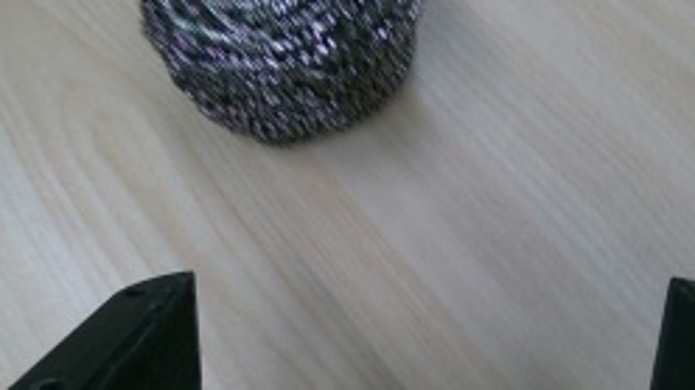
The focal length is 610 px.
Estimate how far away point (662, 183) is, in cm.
13.6
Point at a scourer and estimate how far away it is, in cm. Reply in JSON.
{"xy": [281, 21], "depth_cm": 11.2}
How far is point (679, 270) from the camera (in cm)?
13.2
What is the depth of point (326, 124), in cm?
13.5
